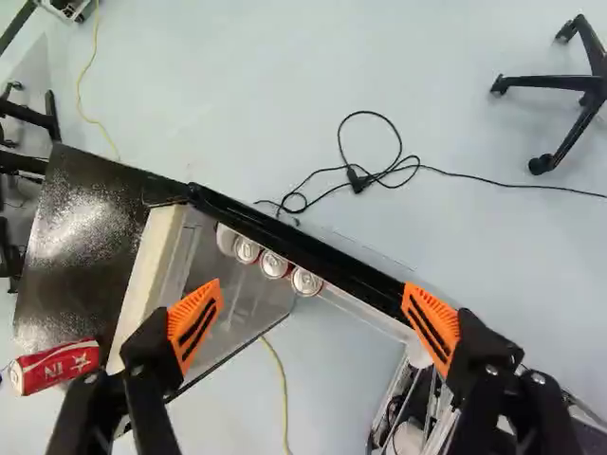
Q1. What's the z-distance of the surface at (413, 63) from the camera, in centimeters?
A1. 104.4 centimeters or so.

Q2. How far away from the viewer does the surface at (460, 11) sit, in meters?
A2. About 0.992 meters.

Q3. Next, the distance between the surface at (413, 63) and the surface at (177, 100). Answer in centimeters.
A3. Best guess: 140.4 centimeters.

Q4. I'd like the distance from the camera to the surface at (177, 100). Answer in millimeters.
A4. Its depth is about 1454 millimeters.

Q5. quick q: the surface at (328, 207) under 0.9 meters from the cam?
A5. nope

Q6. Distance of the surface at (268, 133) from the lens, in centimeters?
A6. Approximately 124.3 centimeters.

